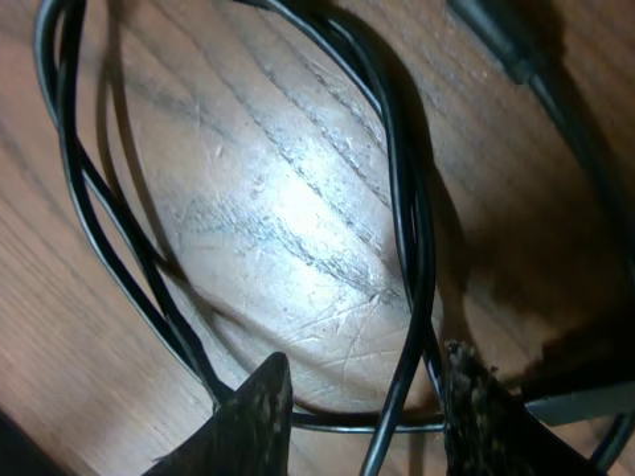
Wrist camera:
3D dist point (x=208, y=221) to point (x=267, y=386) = 70 mm
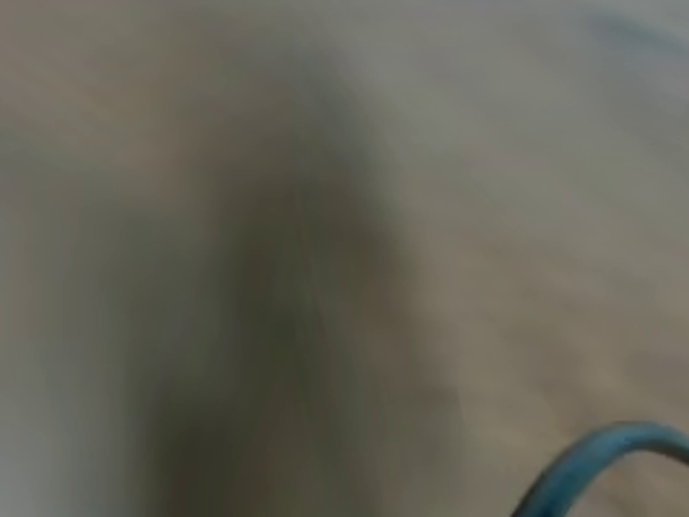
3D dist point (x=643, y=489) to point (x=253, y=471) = 182 mm
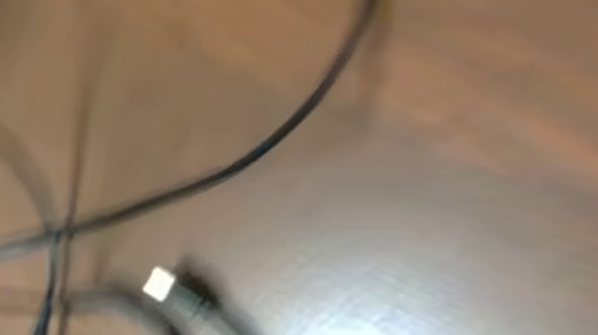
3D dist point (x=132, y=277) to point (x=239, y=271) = 70 mm
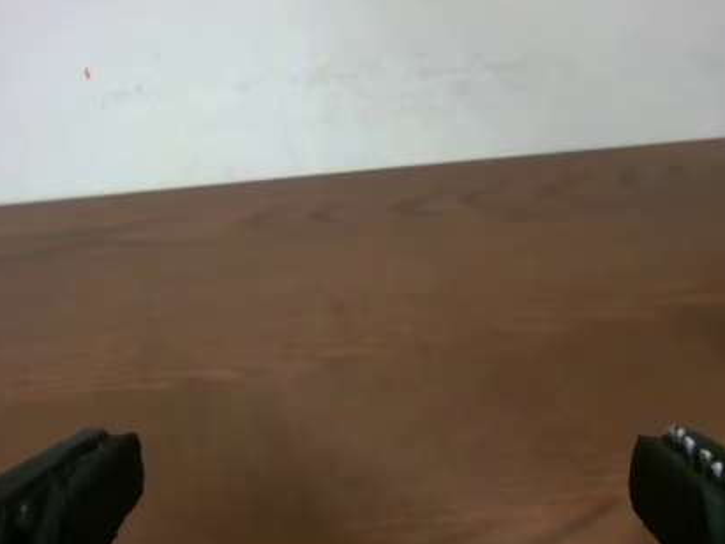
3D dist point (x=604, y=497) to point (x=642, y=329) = 209 mm
